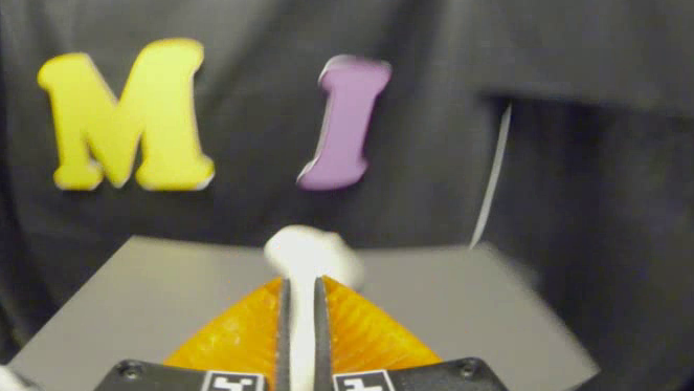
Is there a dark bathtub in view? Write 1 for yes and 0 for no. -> 0
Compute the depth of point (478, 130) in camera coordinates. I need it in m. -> Along the camera's viewing axis, point (478, 130) is 0.653 m out.
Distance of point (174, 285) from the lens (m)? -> The photo places point (174, 285) at a depth of 0.341 m.
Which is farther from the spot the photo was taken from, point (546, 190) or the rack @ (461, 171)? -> I don't see the rack anywhere in the frame.
